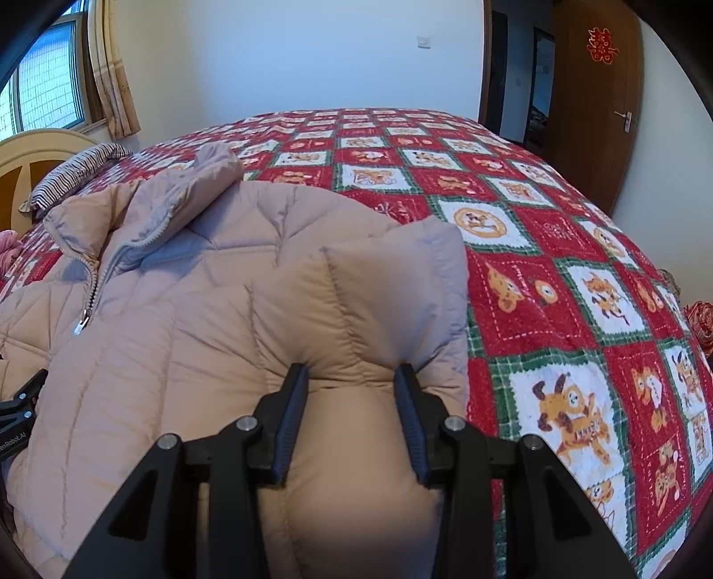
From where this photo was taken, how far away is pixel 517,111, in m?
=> roughly 2.272 m
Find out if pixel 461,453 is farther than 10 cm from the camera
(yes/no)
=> no
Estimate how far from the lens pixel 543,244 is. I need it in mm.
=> roughly 187 mm
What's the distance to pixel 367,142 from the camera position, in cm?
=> roughly 40.2 cm
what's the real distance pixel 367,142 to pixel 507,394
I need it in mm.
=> roughly 435 mm
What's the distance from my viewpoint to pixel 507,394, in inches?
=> roughly 4.2 in
